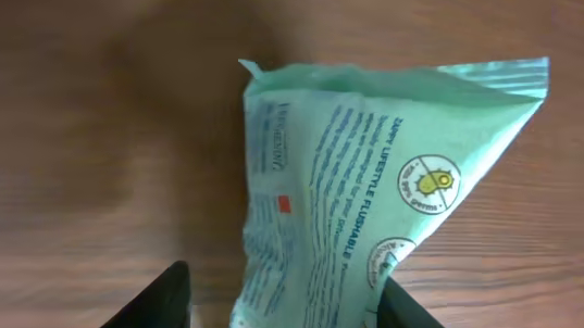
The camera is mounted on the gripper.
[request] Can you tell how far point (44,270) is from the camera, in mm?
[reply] Approx. 105mm
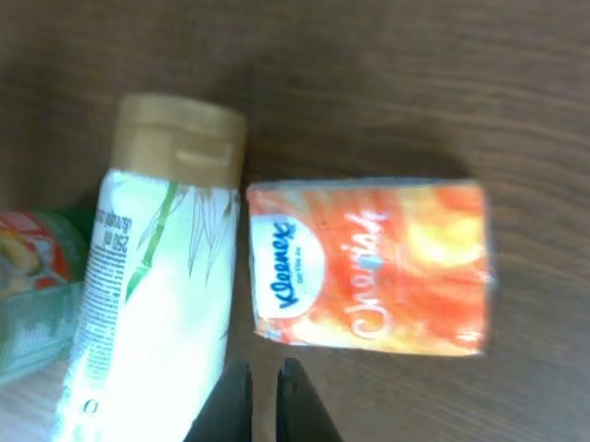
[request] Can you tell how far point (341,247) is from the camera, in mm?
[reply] Approx. 139mm
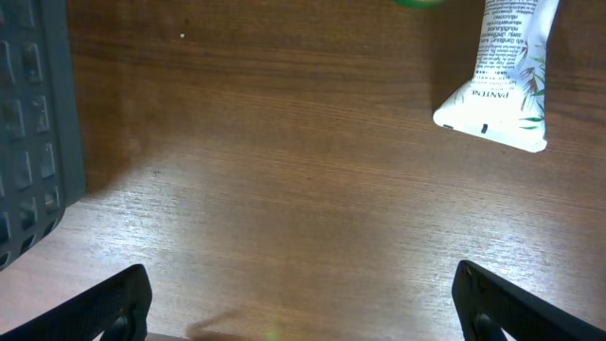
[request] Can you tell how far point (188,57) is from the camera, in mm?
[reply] Approx. 256mm
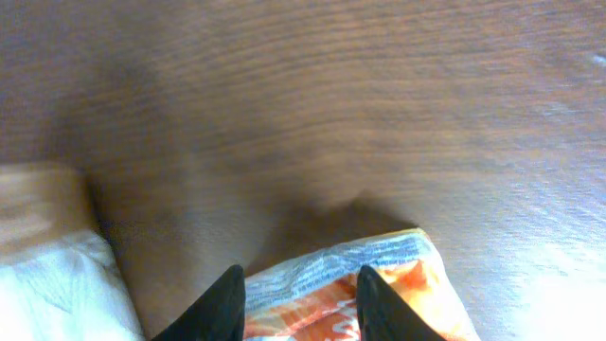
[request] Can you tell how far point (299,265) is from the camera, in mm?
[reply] Approx. 103mm
